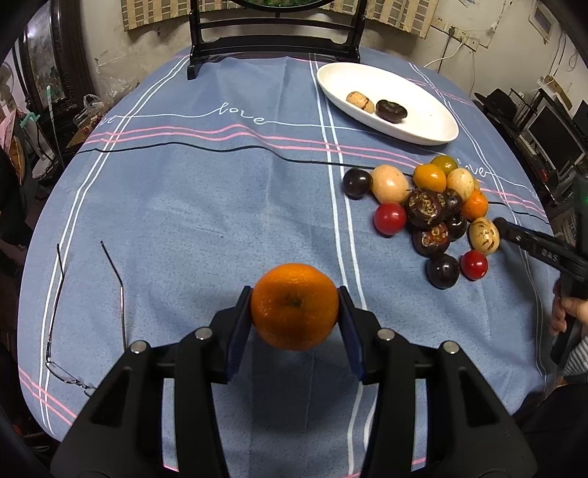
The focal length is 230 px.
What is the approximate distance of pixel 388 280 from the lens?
17.7 cm

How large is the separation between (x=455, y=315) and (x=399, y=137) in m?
0.22

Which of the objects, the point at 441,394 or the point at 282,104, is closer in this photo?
the point at 441,394

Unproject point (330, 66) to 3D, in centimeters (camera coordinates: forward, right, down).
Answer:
(32.3, 6.7, -30.1)

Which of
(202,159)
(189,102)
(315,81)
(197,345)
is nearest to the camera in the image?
(197,345)

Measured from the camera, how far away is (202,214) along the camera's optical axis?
18.8 centimetres

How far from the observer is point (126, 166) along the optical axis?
20.6cm

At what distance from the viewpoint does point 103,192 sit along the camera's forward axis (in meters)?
0.19

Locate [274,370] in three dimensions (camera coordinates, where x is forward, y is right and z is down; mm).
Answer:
(135, -13, 95)

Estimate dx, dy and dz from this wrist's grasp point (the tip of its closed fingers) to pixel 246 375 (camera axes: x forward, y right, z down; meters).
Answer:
(0.001, -0.032, 0.064)

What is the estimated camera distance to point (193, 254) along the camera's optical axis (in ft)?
0.56

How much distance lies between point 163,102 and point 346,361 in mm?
412

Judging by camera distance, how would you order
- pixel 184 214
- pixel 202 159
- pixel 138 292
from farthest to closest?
pixel 202 159, pixel 184 214, pixel 138 292

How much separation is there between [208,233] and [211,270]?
1.30 inches

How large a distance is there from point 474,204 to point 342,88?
0.908 ft

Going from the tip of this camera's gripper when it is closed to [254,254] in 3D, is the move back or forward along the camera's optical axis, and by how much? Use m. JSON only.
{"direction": "forward", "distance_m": 0.047}

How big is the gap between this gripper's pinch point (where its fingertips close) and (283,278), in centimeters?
3.1

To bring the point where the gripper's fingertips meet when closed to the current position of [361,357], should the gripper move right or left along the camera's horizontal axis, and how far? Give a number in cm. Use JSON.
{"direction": "right", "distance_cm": 2.5}

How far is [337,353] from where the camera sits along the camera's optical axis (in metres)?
0.14

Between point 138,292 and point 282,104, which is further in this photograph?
point 282,104

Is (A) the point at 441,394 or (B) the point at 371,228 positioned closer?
(A) the point at 441,394

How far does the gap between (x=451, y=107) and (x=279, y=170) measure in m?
0.46

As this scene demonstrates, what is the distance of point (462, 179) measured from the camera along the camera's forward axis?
195 millimetres

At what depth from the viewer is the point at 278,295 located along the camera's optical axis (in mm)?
99

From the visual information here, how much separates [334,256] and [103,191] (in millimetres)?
261

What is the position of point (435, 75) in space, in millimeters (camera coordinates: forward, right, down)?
(465, 439, -486)

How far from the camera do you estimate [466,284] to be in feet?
0.58
